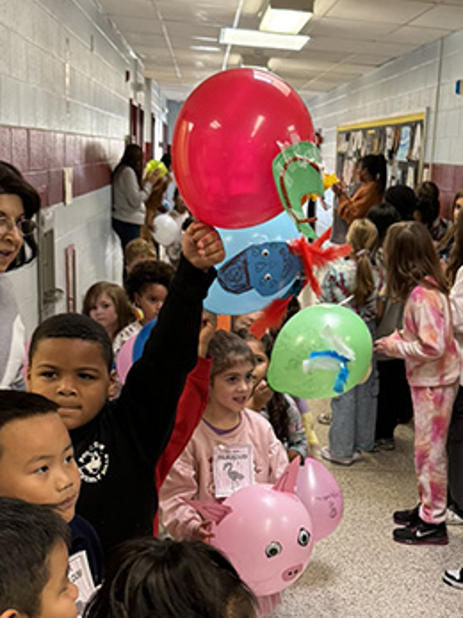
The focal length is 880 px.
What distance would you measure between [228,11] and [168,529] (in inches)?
246

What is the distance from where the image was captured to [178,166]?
84.4 inches

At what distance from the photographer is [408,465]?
16.8 ft

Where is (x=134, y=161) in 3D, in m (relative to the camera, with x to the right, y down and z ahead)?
(-0.88, -1.35, 8.85)

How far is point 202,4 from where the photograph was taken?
7514 millimetres

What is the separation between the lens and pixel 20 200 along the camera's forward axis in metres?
2.32

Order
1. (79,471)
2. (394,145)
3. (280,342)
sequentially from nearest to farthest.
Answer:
(79,471)
(280,342)
(394,145)

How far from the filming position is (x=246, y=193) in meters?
2.02

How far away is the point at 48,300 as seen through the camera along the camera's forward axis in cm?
528

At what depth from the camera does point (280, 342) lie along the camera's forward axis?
3.01 m

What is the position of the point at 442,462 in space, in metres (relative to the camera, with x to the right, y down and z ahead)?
(0.98, 0.71, 4.00)

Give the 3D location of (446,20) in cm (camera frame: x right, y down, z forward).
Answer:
(167, -219, 707)

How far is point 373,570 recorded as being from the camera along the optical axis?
3676 mm

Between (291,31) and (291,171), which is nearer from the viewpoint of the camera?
(291,171)

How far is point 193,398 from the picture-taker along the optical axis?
2128mm

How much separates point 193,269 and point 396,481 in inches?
129

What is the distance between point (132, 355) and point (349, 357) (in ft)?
2.44

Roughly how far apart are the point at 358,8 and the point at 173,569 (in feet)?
20.6

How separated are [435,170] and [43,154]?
4040mm

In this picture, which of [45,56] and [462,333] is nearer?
[462,333]

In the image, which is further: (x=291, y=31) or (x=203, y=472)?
(x=291, y=31)

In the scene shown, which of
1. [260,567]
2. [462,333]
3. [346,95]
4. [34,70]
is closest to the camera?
[260,567]

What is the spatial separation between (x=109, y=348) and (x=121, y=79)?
9.09 m
